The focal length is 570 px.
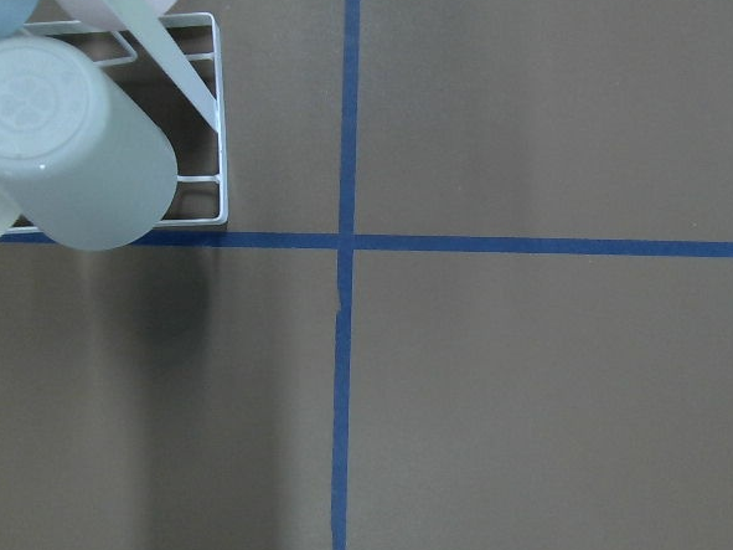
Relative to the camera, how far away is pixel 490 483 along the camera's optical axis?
0.36 m

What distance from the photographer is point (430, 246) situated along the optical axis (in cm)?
36.6

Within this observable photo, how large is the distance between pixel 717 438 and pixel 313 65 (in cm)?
35.3

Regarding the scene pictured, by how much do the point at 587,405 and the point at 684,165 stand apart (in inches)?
6.58

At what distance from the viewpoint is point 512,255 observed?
366 mm

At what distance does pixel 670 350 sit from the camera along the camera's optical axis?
365mm

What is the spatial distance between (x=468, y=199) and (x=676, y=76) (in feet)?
0.52

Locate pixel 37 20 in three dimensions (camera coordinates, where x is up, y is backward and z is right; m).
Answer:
(0.163, -0.369, -0.211)

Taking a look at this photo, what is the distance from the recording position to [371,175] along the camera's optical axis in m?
0.37

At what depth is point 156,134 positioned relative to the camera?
0.27 m

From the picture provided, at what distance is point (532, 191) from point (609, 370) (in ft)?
0.41

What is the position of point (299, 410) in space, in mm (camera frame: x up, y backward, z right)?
(-85, -361, -42)

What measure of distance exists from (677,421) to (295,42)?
0.34 metres

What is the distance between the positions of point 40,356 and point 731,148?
1.515 feet

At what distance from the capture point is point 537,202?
36.8 cm

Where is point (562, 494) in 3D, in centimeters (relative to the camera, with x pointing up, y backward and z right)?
(-13.9, -36.0, 12.4)

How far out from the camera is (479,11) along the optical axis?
0.37 meters

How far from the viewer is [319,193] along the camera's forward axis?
36.6 centimetres
